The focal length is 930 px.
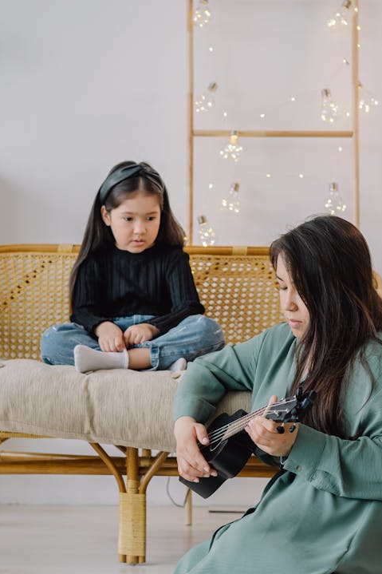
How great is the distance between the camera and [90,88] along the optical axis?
9.23 ft

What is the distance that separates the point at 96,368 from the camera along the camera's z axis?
199cm

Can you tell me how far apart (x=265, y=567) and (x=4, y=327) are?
4.44ft

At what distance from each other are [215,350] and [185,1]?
1159mm

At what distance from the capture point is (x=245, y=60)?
2789 mm

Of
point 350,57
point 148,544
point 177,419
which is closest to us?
point 177,419

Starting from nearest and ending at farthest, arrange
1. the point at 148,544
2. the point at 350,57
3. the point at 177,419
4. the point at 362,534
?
the point at 362,534 → the point at 177,419 → the point at 148,544 → the point at 350,57

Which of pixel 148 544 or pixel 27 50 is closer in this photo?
pixel 148 544

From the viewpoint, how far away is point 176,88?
2.79 metres

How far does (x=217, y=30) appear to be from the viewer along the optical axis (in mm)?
2788

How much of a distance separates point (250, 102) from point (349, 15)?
0.37 meters

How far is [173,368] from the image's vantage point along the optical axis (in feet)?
6.85

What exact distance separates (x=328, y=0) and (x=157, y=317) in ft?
3.78

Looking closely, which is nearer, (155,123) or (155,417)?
(155,417)

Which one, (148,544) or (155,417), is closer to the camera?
(155,417)

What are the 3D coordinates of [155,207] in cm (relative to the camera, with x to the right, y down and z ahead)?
(-9, -20, 234)

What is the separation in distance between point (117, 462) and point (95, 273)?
56 centimetres

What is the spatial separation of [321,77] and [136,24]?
0.57 metres

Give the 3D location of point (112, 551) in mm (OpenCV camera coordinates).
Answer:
(-182, 607, 2112)

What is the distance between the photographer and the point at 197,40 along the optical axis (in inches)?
110

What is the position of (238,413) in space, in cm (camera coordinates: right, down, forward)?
(8, 22, 160)

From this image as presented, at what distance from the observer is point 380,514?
1385 millimetres

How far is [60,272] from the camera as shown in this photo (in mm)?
2591
